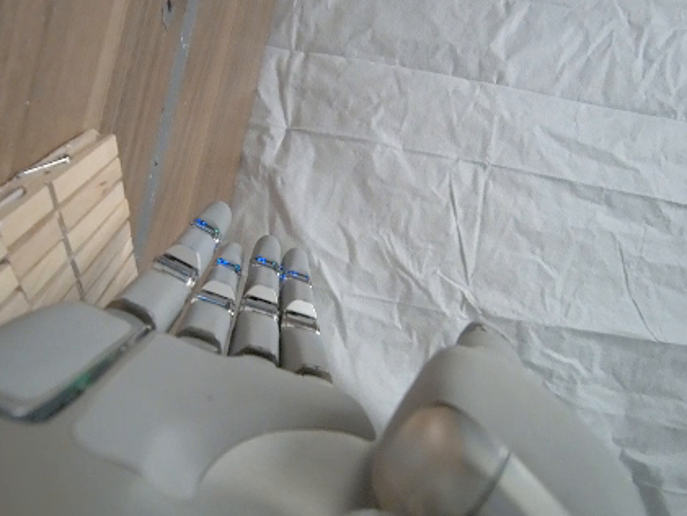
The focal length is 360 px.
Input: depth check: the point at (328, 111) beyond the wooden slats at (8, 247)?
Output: Yes
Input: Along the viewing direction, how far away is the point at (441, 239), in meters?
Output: Depth: 0.540 m.
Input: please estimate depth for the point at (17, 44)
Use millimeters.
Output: It's about 118 mm away.
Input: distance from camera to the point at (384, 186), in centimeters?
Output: I'd say 53.1 cm.
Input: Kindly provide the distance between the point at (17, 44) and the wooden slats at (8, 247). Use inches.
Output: Roughly 2.6 in.
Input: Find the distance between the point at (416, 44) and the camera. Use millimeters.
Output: Looks like 551 mm.
